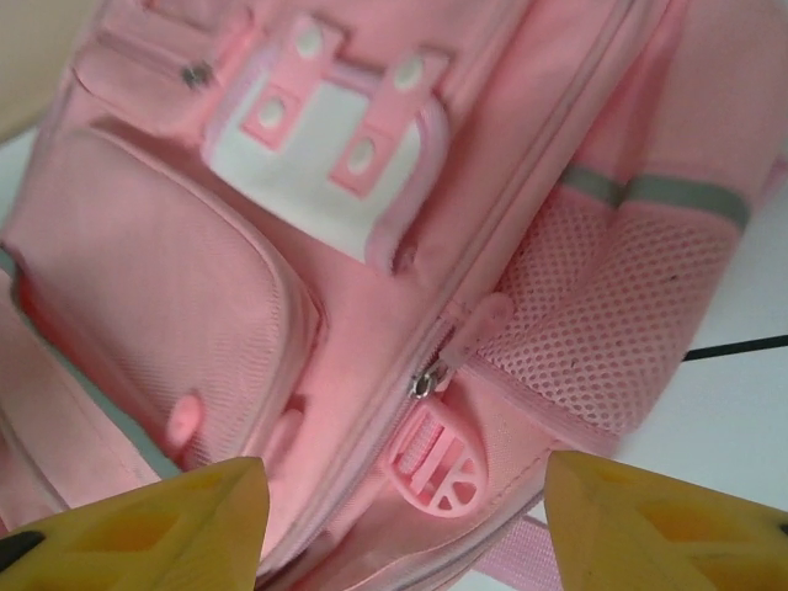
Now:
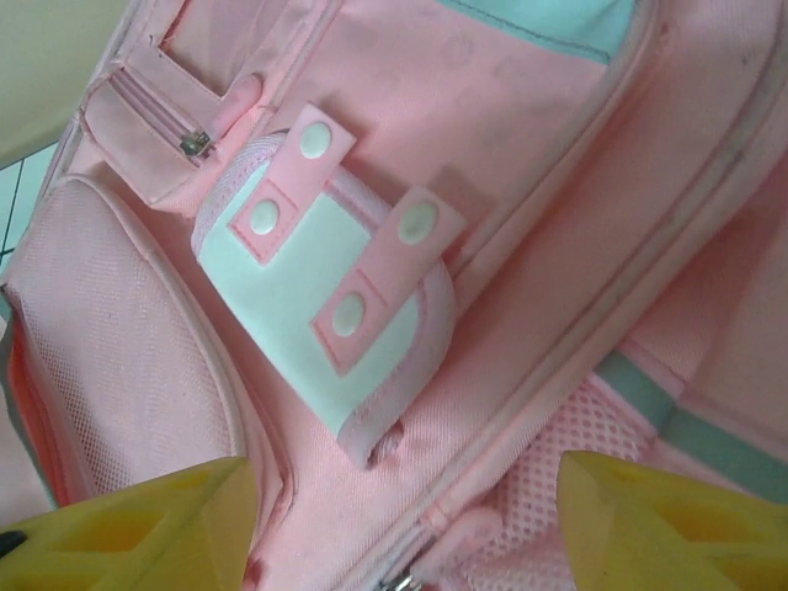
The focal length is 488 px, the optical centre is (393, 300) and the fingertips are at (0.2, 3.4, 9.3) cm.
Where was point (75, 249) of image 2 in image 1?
[83, 192]
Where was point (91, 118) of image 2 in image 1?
[84, 75]
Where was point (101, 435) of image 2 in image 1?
[126, 344]
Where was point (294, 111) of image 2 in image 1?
[286, 26]
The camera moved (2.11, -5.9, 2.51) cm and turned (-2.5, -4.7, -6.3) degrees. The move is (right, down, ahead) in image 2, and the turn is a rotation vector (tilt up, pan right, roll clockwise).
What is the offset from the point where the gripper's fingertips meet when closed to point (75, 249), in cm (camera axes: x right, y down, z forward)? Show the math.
Match in image 1: (83, 192)
Lens distortion: small
Corrected for the turn = (83, 192) rotated by (2.5, 4.7, 6.3) degrees = (147, 145)
Parallax in y = 145 - 249 = -104 px
Pixels from centre = 145 - 300 = -155 px
Depth = (focal length · move down - pixels from centre · move ahead) / parallax = (488 · (-5.9) - (-155) · 2.51) / (-104) = (-2879.2 - (-389.05)) / (-104) = -2490.15 / (-104) = 23.9 cm
Right of the camera ≈ -15.8 cm
Down from the camera ≈ -2.5 cm
Offset = (right, down, depth) - fingertips = (-15.8, -2.5, 23.9) - (0.2, 3.4, 9.3) = (-16.0, -5.9, 14.6) cm
Between the fingers? no
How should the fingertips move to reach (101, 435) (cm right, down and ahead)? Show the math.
Match in image 1: (126, 344)
Lens distortion: small
Corrected for the turn = (126, 344) rotated by (2.5, 4.7, 6.3) degrees = (174, 295)
Parallax in y = 295 - 435 = -140 px
Pixels from centre = 295 - 300 = -5 px
Depth = (focal length · move down - pixels from centre · move ahead) / parallax = (488 · (-5.9) - (-5) · 2.51) / (-140) = (-2879.2 - (-12.55)) / (-140) = -2866.65 / (-140) = 20.5 cm
Right of the camera = (x - centre x) · depth / focal length = (101 - 393) · 20.5 / 488 = -12.3 cm
Down from the camera = (y - centre y) · depth / focal length = (435 - 300) · 20.5 / 488 = 5.7 cm
Offset = (right, down, depth) - fingertips = (-12.3, 5.7, 20.5) - (0.2, 3.4, 9.3) = (-12.5, 2.3, 11.2) cm
Between the fingers? no
